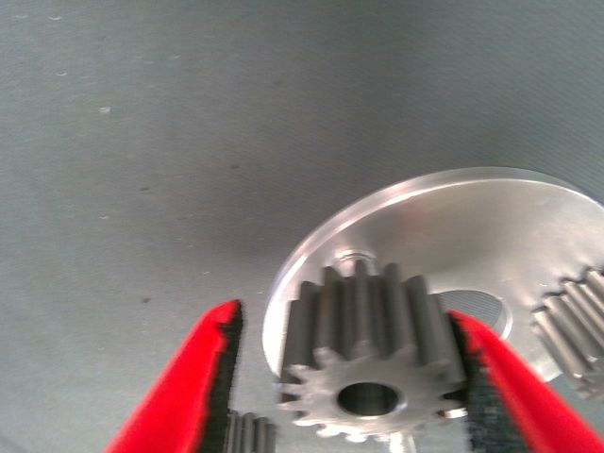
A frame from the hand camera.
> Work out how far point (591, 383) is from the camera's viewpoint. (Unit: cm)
Roughly 11.7 cm
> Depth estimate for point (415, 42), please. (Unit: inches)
Roughly 3.5 in
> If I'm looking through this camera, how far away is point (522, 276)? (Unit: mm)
Roughly 124 mm
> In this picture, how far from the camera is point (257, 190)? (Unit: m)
Roughly 0.110 m
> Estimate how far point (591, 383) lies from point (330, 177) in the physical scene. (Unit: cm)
Roughly 10.7 cm
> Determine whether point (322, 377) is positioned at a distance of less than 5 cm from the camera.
No
